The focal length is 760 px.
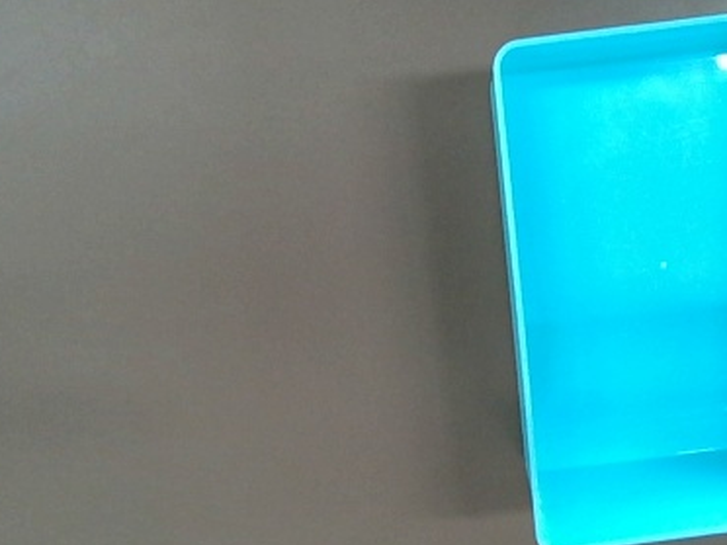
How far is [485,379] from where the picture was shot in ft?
1.839

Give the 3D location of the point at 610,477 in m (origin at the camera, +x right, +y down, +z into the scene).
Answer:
(0.185, 0.153, 0.547)

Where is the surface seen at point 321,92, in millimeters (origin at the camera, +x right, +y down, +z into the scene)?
(-28, -123, 530)

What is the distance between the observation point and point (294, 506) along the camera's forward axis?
0.585 metres

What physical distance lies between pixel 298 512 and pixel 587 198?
1.063ft

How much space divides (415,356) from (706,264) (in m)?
0.223

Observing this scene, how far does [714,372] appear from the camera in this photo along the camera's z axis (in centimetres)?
54.9

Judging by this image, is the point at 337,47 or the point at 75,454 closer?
the point at 337,47

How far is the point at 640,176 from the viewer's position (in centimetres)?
52.7

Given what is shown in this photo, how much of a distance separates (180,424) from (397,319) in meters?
0.184

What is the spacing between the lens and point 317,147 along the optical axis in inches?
21.12

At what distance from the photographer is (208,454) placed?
58.1 cm

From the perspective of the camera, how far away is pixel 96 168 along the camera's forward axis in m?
0.546

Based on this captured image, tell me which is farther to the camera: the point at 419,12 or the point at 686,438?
the point at 686,438

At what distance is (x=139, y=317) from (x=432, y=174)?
237mm

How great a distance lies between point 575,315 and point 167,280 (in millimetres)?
299

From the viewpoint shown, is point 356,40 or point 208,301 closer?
point 356,40

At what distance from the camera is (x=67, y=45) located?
1.748 ft

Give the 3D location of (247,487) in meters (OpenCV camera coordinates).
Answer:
(-0.089, 0.167, 0.584)

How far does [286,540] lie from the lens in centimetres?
59.1

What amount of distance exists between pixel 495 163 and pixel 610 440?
22.9 cm
